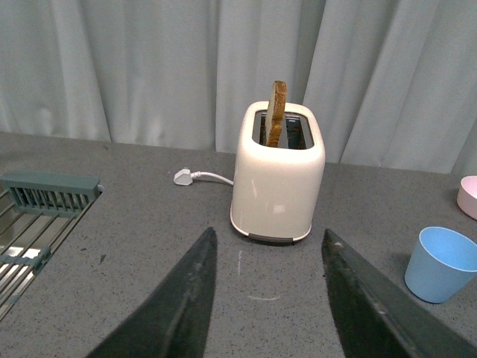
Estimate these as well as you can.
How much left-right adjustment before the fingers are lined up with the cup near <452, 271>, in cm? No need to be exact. 25 cm to the right
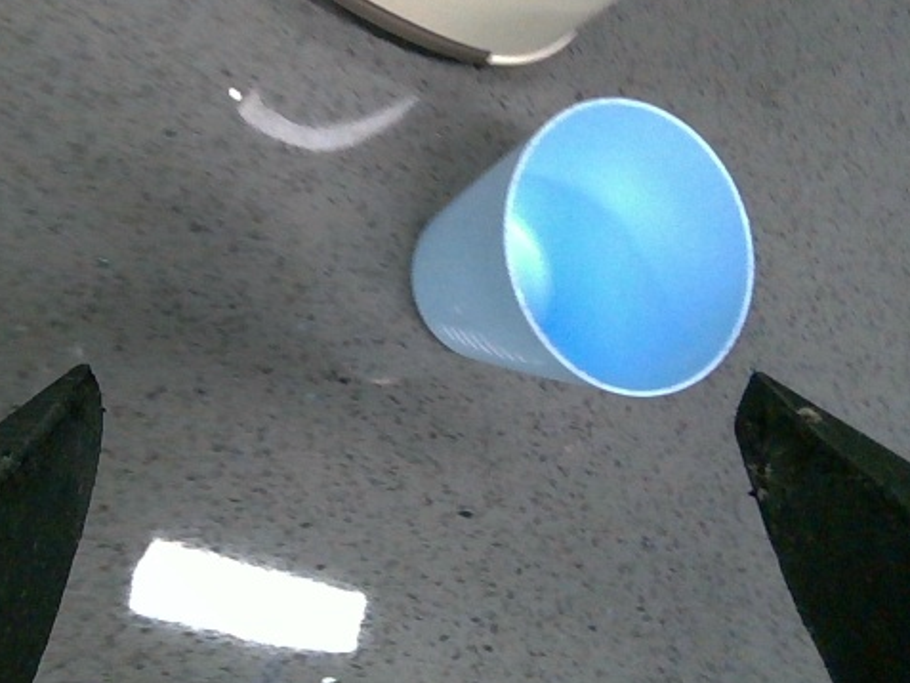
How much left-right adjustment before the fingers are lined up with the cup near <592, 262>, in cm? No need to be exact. 7 cm to the right
